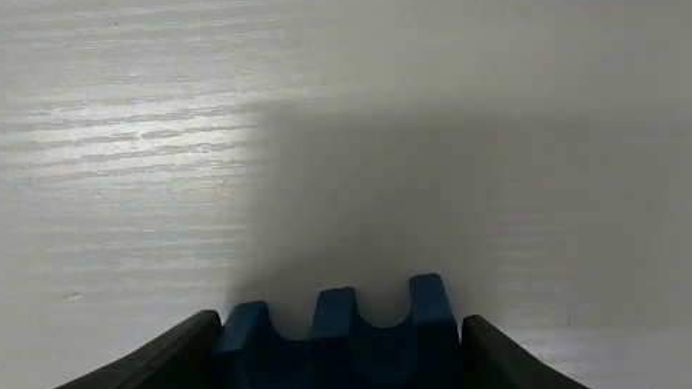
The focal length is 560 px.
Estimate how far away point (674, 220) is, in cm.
14.3
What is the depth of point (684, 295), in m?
0.150
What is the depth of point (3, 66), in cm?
13.8
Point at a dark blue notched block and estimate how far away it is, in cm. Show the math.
Pixel: (342, 369)
Edge pixels: (215, 384), (460, 348)
Size in the image = √((460 - 215)² + (384 - 348)²) = 248 px
Physical size ≈ 5.7 cm
Distance = focal length · physical size / size in the image = 560 · 5.7 / 248 = 12.9 cm
